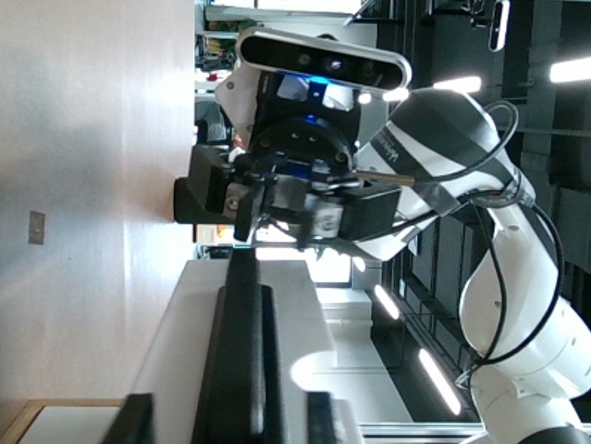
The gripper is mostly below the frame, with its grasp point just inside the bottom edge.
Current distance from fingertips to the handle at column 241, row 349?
Distance is 0.026 m.
